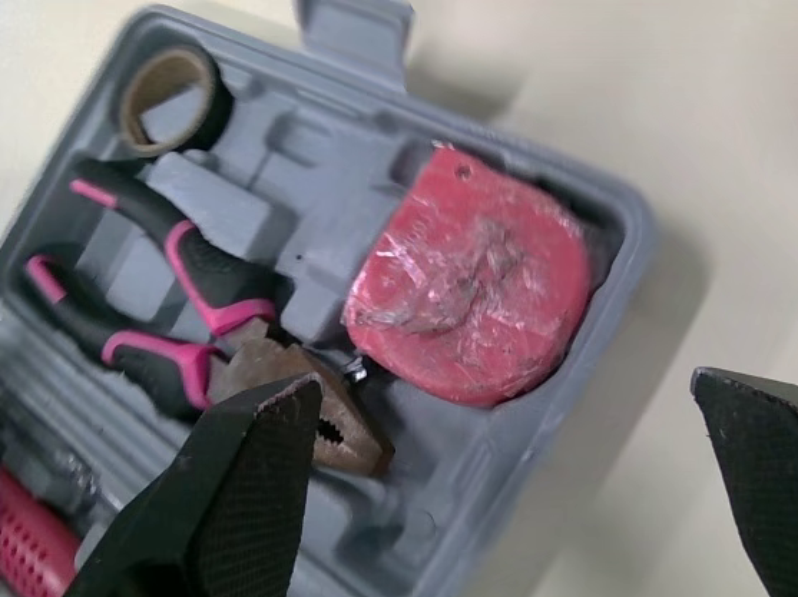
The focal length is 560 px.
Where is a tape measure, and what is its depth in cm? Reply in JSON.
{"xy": [470, 275], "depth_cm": 12.8}
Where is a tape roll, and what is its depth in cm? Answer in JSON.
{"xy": [165, 99], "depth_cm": 19.7}
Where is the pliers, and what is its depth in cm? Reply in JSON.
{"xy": [196, 268], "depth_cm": 16.6}
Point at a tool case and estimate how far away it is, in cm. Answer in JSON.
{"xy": [459, 530], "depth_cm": 12.5}
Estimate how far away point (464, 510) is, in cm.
12.5
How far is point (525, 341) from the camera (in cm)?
12.1
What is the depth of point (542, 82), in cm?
14.8
